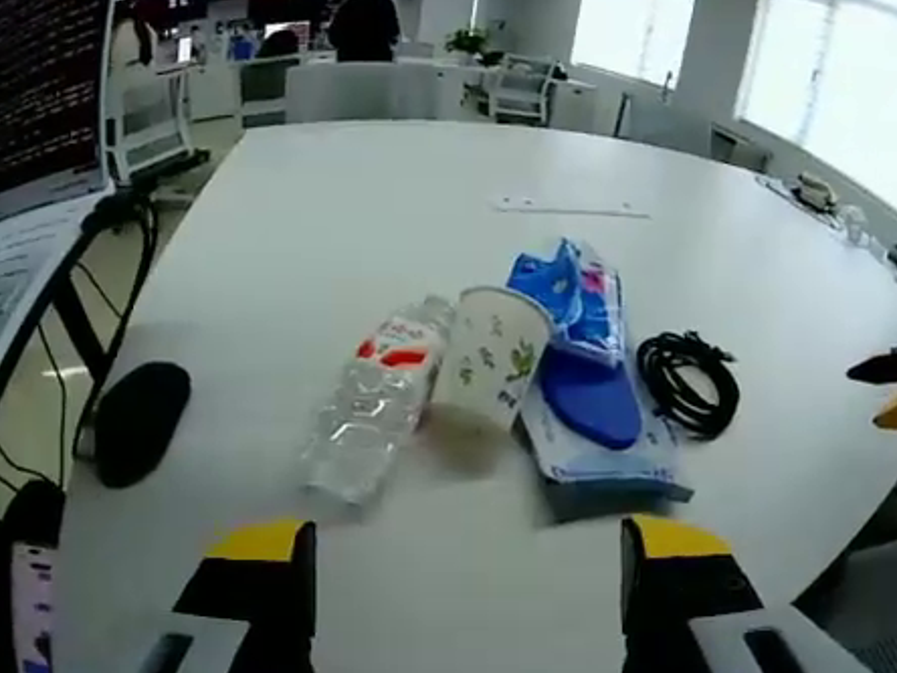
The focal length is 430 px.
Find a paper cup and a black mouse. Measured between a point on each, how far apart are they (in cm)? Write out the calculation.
Paper cup: pixel (504, 326), depth ≈ 25.7 cm
Black mouse: pixel (136, 421), depth ≈ 21.7 cm
Difference across the image ≈ 25.1 cm
Depth difference = 25.7 − 21.7 = 4.0 cm
Total distance = √(difference across the image² + depth difference²) = √(25.1² + 4.0²) = 25.4 cm
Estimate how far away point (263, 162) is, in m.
0.681
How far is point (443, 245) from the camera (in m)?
0.484
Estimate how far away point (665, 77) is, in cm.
287.2
